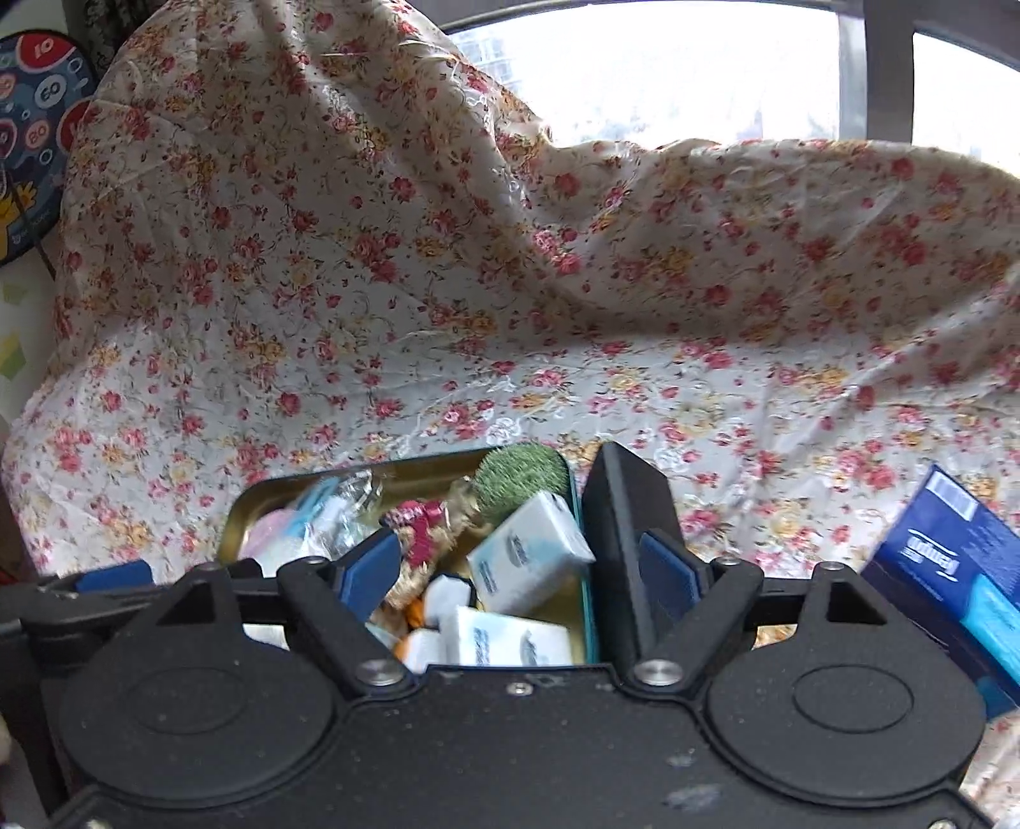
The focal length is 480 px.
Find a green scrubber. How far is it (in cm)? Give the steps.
Pixel: (511, 473)
Endpoints: (476, 494), (562, 460)
Size in the image = sqrt((562 - 476)**2 + (494 - 460)**2) = 92 px
True size ~ 6.3 cm
Distance from the camera = focal length * true size / size in the image = 480 * 6.3 / 92 = 32.9 cm
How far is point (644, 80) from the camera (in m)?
0.554
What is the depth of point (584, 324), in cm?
50.9
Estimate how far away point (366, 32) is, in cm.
36.1
